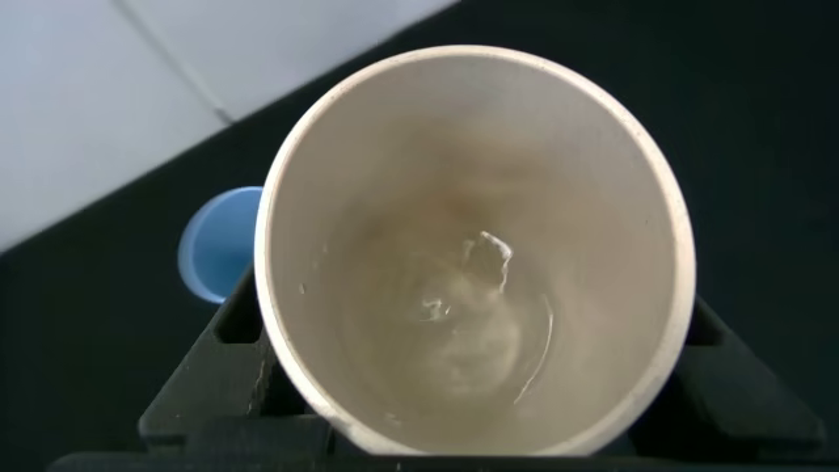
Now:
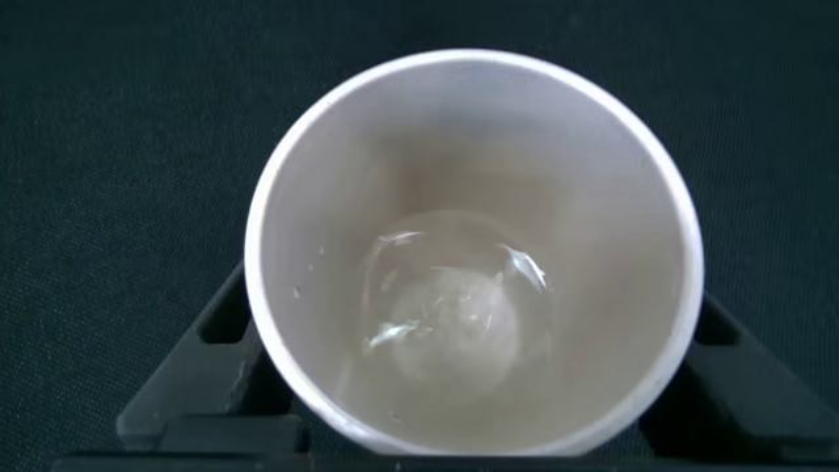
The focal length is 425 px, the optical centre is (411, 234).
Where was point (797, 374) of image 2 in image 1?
[784, 232]
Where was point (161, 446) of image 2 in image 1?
on the gripper
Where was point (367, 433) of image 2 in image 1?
on the gripper
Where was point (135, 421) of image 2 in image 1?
on the gripper
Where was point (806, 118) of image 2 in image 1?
[786, 109]
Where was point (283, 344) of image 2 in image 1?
on the gripper
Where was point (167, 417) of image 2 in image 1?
on the gripper
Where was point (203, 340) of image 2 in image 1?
on the gripper
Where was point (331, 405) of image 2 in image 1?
on the gripper
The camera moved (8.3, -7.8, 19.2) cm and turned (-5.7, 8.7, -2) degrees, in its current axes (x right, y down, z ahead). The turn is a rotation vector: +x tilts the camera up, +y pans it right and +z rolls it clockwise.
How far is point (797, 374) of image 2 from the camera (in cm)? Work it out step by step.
Same point in image 1: (784, 232)
Lens distortion: small
Without the rotation = (784, 232) rotated by (5.7, -8.7, 2) degrees = (684, 203)
Parallax in y = 203 - 374 = -171 px
Pixels from centre = 203 - 234 = -31 px
Depth = (focal length * move down - pixels from centre * move ahead) / parallax = (425 * (-7.8) - (-31) * 19.2) / (-171) = (-3315 - (-595.2)) / (-171) = -2719.8 / (-171) = 15.9 cm
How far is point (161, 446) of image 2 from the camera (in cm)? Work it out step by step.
Same point in image 1: it moves with the camera, so can't triangulate
Depth ≈ 6.1 cm
